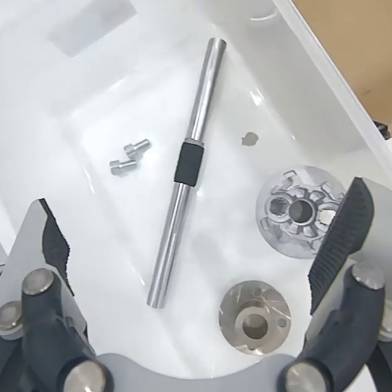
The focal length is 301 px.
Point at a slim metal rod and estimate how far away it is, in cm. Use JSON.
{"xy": [188, 172], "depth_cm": 23.7}
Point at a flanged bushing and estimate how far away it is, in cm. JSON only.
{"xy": [254, 319], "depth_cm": 22.3}
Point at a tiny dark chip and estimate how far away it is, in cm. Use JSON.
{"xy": [249, 139], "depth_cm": 24.9}
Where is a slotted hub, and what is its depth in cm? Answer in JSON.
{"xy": [293, 213], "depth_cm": 23.7}
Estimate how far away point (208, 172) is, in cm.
25.1
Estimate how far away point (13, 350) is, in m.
0.07
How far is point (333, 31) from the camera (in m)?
0.25
